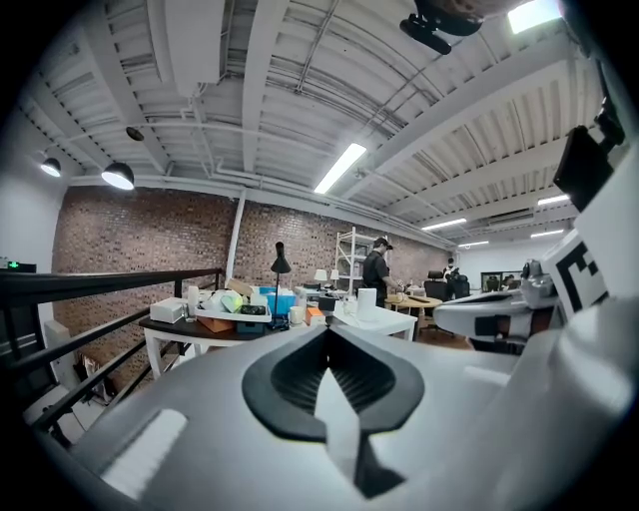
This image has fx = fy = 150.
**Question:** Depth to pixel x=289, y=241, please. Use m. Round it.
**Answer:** About 3.01m

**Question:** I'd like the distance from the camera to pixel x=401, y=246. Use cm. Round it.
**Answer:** About 433cm

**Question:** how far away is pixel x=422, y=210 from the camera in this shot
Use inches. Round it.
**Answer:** About 147in

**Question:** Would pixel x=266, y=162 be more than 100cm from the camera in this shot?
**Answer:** Yep

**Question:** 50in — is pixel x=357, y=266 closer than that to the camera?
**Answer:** Nope

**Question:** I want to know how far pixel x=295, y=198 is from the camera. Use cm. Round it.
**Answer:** About 313cm

